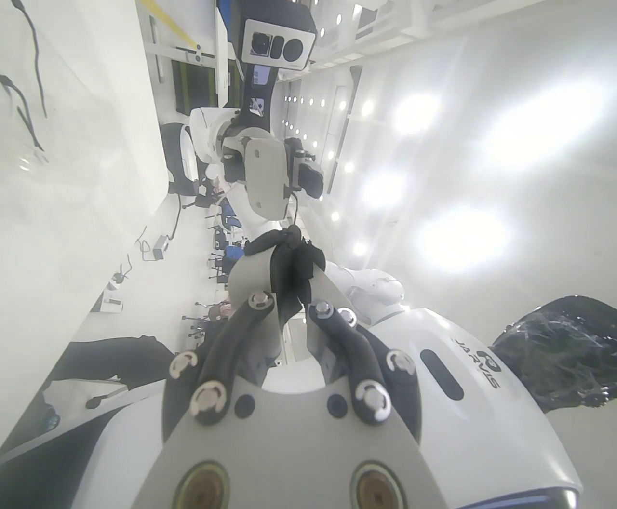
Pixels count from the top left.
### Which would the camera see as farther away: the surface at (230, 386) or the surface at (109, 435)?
The surface at (109, 435)

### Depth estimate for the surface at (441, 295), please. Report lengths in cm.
Approximately 420.1 cm

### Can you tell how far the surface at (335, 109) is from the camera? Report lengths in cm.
Approximately 602.8 cm

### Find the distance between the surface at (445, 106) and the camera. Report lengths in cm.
Approximately 397.1 cm

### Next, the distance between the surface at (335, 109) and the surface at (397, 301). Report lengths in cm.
Approximately 693.8 cm

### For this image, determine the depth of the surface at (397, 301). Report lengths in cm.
Approximately 52.4 cm

